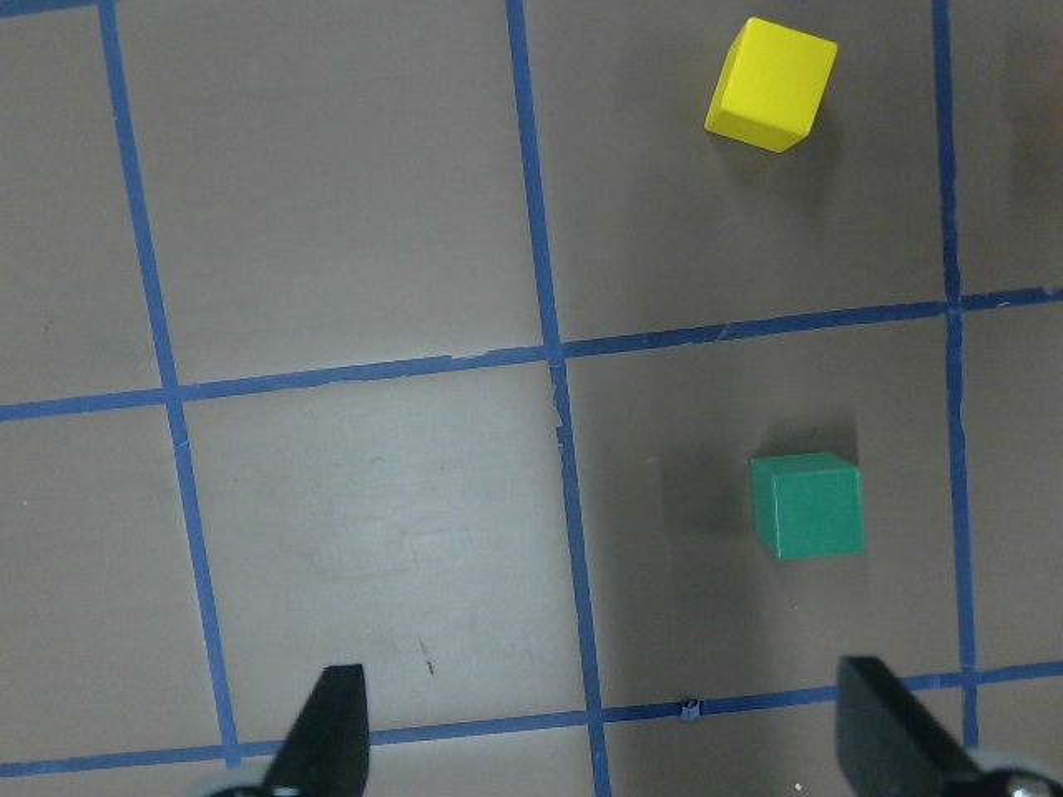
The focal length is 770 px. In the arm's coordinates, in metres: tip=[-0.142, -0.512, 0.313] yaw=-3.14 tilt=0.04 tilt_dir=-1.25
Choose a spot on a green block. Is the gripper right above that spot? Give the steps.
Green block: pixel (806, 493)
Where the gripper would land: (566, 455)
Gap right in the picture ≈ 0.130 m
Gap up in the picture ≈ -0.016 m
Picture right, in the arm's axes = (cos(yaw), sin(yaw)) = (cos(-3.14), sin(-3.14)) = (-1.000, -0.002)
Picture up, in the arm's axes = (-sin(yaw), cos(yaw)) = (0.002, -1.000)
Move = gap right * picture right + gap up * picture up = 0.130 * (-1.000, -0.002) + (-0.016) * (0.002, -1.000) = (-0.130, 0.016) m
Goal = tip + move = (-0.142, -0.512) + (-0.130, 0.016) = (-0.272, -0.496) m
Distance to move = sqrt((-0.130)^2 + 0.016^2) = 0.131 m
Lined up (within 0.02 m)? 0.131 >= 0.02, so no
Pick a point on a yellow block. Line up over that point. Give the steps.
Yellow block: pixel (776, 67)
Where the gripper would land: (566, 455)
Gap right in the picture ≈ 0.111 m
Gap up in the picture ≈ 0.210 m
Picture right, in the arm's axes = (cos(yaw), sin(yaw)) = (cos(-3.14), sin(-3.14)) = (-1.000, -0.002)
Picture up, in the arm's axes = (-sin(yaw), cos(yaw)) = (0.002, -1.000)
Move = gap right * picture right + gap up * picture up = 0.111 * (-1.000, -0.002) + 0.210 * (0.002, -1.000) = (-0.111, -0.210) m
Goal = tip + move = (-0.142, -0.512) + (-0.111, -0.210) = (-0.253, -0.722) m
Distance to move = sqrt((-0.111)^2 + (-0.210)^2) = 0.238 m
Lined up before moving (within 0.02 m)? 0.238 >= 0.02, so no
